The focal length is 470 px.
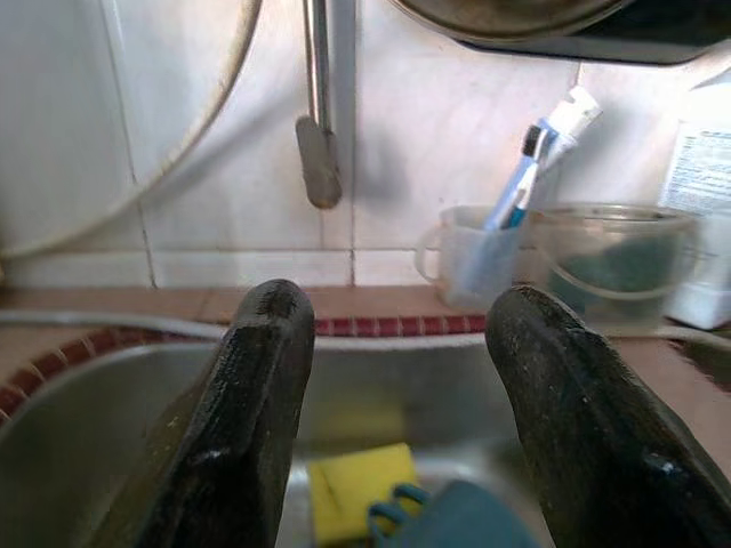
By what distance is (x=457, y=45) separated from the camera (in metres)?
0.376

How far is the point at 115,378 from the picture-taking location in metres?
0.353

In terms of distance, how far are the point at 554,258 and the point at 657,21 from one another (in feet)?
0.630

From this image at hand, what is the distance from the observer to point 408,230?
43.8cm

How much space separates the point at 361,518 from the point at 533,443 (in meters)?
0.342

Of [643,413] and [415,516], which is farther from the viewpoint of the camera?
[415,516]

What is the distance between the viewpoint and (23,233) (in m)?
0.404

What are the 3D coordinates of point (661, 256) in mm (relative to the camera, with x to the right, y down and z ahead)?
(223, -12, 344)

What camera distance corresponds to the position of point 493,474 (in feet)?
1.357

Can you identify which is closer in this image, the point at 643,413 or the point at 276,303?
the point at 643,413

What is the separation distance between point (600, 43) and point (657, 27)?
0.039m

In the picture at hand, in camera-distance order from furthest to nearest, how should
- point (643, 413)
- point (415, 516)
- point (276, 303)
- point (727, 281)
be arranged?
1. point (727, 281)
2. point (415, 516)
3. point (276, 303)
4. point (643, 413)

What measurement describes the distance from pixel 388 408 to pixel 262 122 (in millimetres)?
269

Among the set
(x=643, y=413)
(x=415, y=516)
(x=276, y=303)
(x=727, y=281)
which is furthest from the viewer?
(x=727, y=281)

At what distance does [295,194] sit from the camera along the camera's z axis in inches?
16.32

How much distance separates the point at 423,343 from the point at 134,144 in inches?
11.52

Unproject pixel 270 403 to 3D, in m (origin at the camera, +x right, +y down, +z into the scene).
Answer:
(-0.014, 0.018, 0.064)

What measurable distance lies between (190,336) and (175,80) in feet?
0.679

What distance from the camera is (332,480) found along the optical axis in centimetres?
39.7

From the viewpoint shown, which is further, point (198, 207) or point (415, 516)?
point (198, 207)

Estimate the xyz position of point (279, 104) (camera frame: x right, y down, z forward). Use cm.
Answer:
(-7.3, -14.0, 38.1)

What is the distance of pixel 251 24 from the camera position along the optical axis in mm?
285

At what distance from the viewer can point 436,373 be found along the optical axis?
39.2 cm
